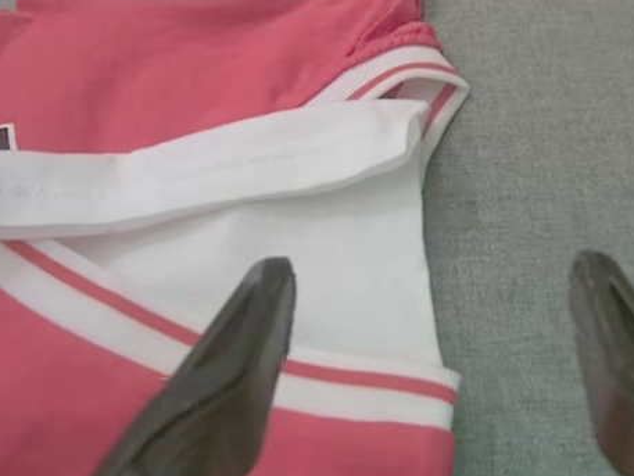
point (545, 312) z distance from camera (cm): 16.4
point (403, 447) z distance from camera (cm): 14.4
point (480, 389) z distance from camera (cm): 15.9
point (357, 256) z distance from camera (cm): 17.9
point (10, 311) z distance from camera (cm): 18.5
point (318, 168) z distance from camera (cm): 18.8
